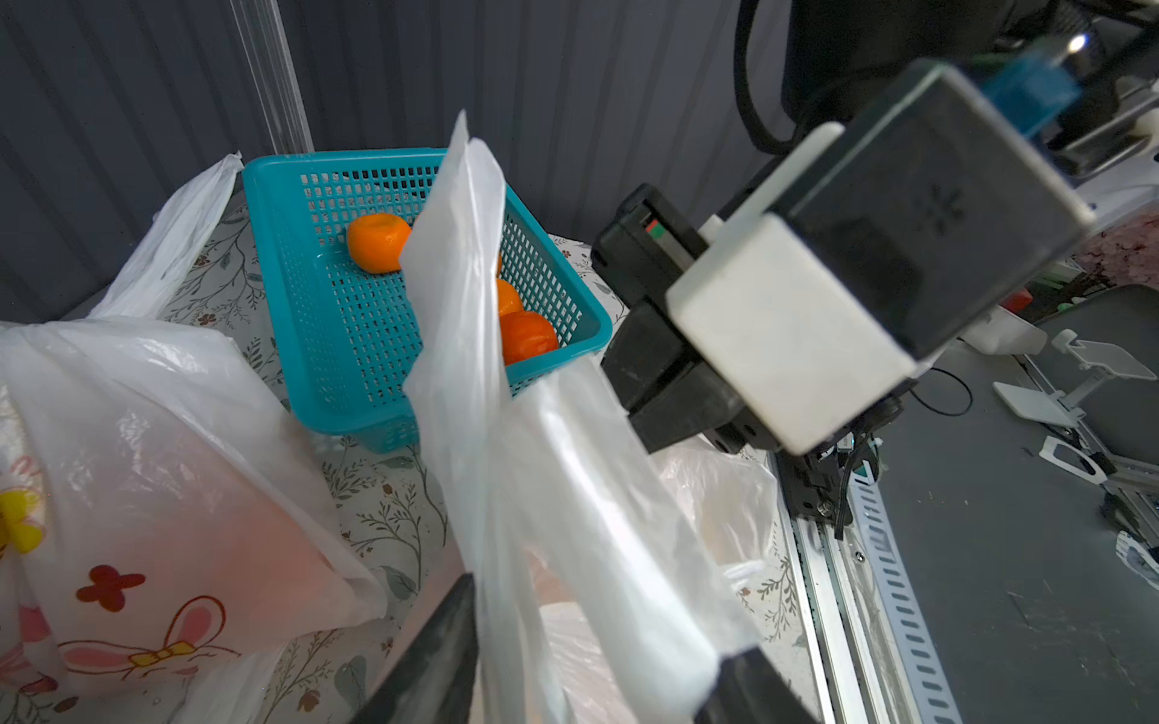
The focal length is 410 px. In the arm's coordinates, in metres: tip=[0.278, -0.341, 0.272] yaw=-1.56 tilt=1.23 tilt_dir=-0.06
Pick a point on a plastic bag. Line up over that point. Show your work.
Plastic bag: pixel (175, 556)
Where the gripper would land: (512, 709)
Gap right in the image ≈ -0.183 m
Gap up in the image ≈ 0.046 m
Image right, in the arm's axes = (cos(yaw), sin(yaw)) = (cos(-1.56), sin(-1.56)) = (0.011, -1.000)
Image up, in the arm's axes = (-sin(yaw), cos(yaw)) = (1.000, 0.011)
Move = gap right · image right + gap up · image up = -0.183 · (0.011, -1.000) + 0.046 · (1.000, 0.011) = (0.044, 0.184) m
Goal = tip + move = (0.278, -0.341) + (0.044, 0.184) = (0.322, -0.157) m
Distance to move = √(0.044² + 0.184²) = 0.189 m
Lined up already (within 0.02 m)? 0.189 ≥ 0.02, so no
